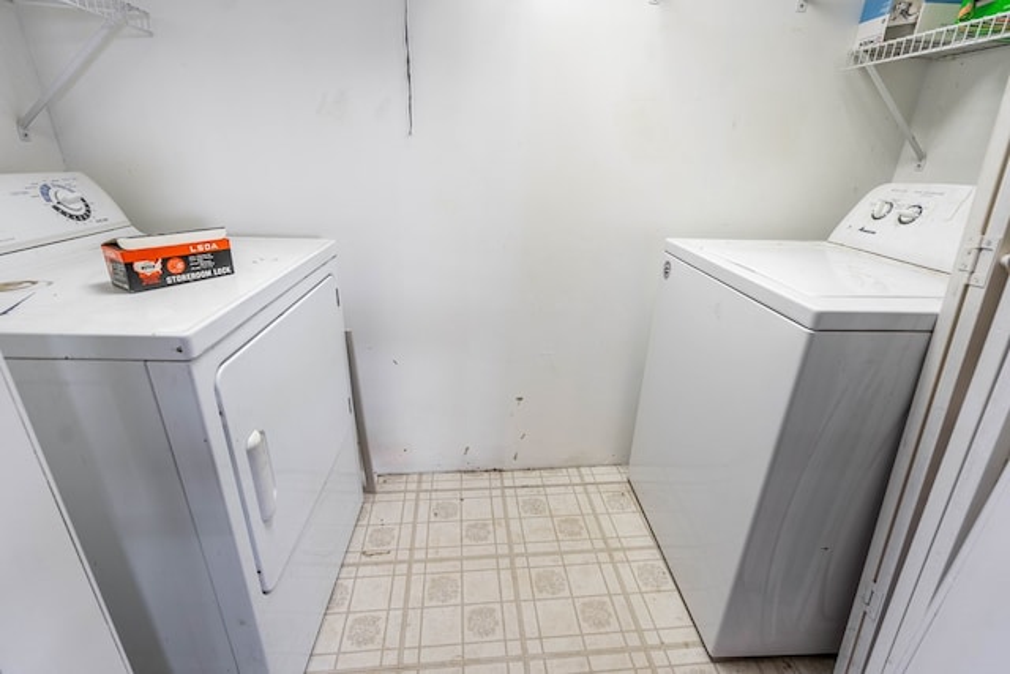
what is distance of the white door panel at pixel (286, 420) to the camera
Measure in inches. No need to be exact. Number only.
52

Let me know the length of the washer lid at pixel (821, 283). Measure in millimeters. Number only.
676

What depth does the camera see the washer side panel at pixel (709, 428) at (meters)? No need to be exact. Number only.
1.56

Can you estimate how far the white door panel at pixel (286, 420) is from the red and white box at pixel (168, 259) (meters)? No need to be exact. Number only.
0.44

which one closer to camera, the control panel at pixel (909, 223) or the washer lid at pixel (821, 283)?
washer lid

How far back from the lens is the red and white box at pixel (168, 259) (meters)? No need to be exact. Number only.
1.21

